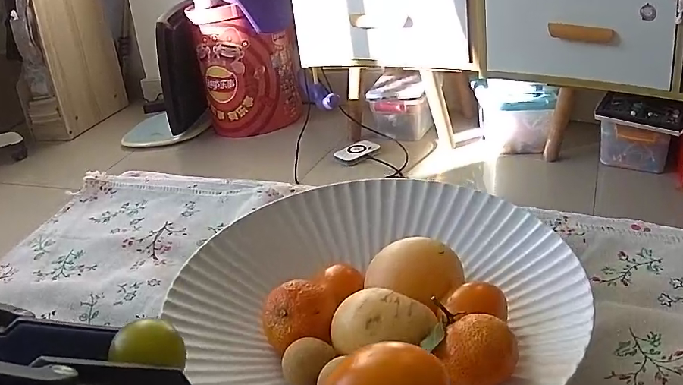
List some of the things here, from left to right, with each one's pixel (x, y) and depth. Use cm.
red bucket: [251, 78]; 130.1 cm
clear plastic storage box: [397, 102]; 120.1 cm
clear plastic storage box: [516, 117]; 113.2 cm
clear plastic storage box: [621, 145]; 106.5 cm

